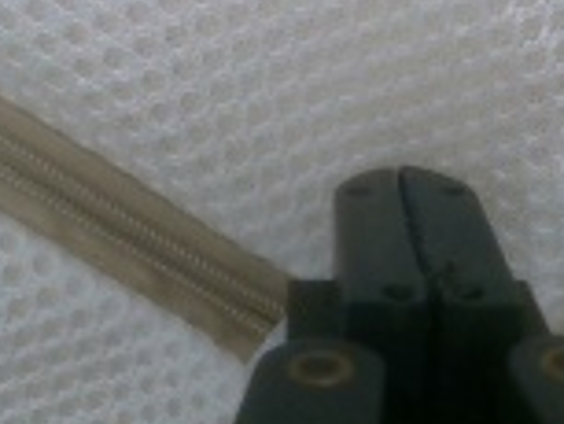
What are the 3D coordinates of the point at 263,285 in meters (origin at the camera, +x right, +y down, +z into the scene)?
(-0.002, 0.010, 0.114)

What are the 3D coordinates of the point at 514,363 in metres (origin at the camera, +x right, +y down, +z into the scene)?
(0.019, 0.013, 0.066)

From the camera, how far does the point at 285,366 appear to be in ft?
0.229

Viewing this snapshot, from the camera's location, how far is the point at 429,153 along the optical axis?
0.355 feet

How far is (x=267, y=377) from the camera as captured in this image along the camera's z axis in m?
0.068

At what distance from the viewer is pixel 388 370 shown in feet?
0.239

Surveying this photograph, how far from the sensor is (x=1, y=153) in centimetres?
12.9

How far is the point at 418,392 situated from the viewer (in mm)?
74

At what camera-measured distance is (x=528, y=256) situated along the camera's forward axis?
0.346 feet

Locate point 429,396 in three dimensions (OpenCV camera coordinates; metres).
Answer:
(0.014, 0.017, 0.074)

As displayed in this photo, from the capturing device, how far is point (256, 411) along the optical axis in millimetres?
64

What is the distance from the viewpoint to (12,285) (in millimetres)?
128
